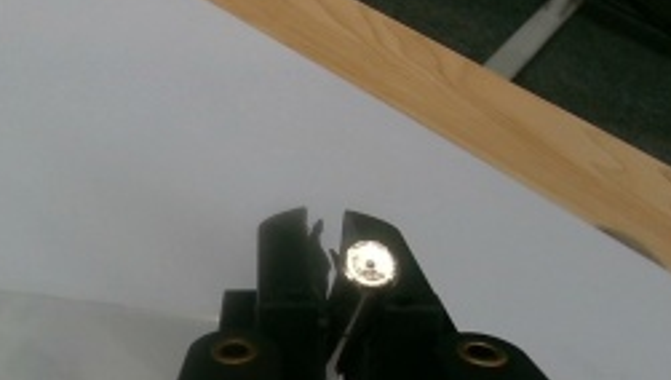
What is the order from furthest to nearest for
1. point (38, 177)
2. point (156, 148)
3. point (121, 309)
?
point (156, 148), point (38, 177), point (121, 309)

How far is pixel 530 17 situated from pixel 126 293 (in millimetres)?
1575

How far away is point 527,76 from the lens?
1.42 metres

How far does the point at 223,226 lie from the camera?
0.20m

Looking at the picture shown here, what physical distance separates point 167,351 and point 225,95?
11.8 cm

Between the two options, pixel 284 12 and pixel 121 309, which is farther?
pixel 284 12

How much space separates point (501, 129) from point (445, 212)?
0.293ft

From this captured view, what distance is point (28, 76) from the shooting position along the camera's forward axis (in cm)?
23.0

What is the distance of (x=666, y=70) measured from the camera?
154.9cm

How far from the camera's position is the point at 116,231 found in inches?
7.57

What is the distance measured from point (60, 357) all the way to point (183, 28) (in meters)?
0.17

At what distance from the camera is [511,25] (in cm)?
153.9

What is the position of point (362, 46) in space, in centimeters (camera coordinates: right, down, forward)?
(1.3, -7.6, 32.2)

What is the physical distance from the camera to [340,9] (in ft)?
1.11

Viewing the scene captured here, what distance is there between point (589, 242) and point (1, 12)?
0.27 metres

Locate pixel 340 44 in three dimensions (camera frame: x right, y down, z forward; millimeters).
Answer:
(2, -77, 319)

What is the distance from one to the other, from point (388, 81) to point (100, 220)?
0.559ft

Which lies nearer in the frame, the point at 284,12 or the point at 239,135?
the point at 239,135

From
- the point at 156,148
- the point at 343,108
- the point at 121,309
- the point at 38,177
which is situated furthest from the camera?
the point at 343,108

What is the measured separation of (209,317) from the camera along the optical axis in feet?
0.59

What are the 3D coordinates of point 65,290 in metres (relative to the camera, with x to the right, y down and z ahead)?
(-0.086, 0.032, 0.174)

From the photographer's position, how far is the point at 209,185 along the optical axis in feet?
0.70

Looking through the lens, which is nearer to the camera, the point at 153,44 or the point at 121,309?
the point at 121,309
